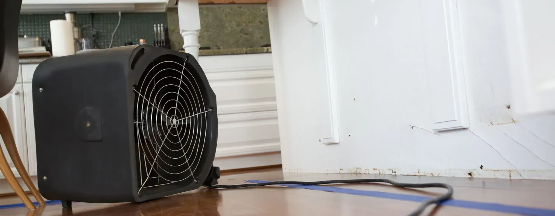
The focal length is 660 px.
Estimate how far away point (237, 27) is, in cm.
546.5
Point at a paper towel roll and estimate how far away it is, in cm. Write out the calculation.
Pixel: (61, 38)
Edge pixels: (59, 19), (63, 55)
Size in the image = √((63 − 59)² + (55 − 19)²) = 36 px
Real size ≈ 27.0 cm
Depth = focal length × real size ÷ size in the image = 660 × 27.0 ÷ 36 = 495.0 cm
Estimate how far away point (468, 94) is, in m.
2.643
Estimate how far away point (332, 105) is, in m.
3.439
